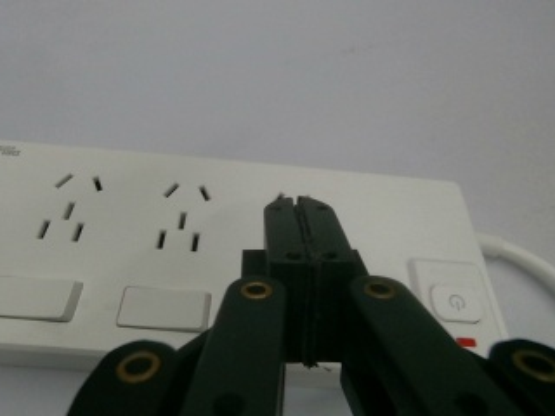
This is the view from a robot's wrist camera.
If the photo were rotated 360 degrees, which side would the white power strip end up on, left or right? Left
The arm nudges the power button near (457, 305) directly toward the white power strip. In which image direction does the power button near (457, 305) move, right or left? Left
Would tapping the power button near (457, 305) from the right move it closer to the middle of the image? Yes
